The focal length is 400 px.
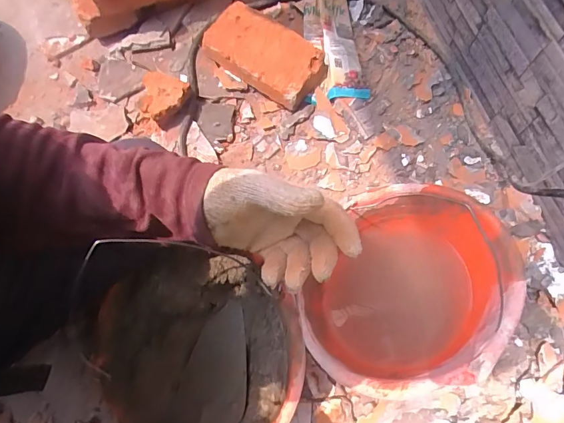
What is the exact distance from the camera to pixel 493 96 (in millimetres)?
621

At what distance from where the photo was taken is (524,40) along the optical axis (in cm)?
51.4

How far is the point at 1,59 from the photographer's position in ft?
2.529

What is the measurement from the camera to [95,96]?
73.3 cm

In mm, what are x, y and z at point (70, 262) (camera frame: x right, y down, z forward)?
(-195, 48, 382)

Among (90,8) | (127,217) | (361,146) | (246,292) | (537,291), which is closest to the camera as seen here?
(127,217)

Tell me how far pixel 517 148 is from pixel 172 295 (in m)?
0.546

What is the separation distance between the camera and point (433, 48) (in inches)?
28.44

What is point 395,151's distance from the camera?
0.658 metres

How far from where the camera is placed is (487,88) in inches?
24.75

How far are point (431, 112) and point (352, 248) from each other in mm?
441

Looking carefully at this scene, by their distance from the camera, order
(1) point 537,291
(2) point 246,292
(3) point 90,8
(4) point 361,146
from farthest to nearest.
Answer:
(3) point 90,8
(4) point 361,146
(1) point 537,291
(2) point 246,292

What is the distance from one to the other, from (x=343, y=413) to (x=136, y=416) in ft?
0.862

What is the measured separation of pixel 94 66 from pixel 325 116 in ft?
1.437

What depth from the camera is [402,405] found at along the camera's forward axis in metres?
0.530

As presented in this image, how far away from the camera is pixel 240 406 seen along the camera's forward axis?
436mm

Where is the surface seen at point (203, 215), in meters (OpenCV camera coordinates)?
(-0.064, 0.003, 0.331)

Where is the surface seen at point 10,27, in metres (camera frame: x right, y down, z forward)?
(-0.506, -0.345, 0.779)

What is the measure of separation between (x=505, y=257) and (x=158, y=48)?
26.01 inches

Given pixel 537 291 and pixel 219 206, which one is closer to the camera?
pixel 219 206

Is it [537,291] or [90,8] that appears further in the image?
[90,8]

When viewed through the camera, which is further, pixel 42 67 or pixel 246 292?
pixel 42 67

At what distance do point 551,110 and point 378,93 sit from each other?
27.5 centimetres
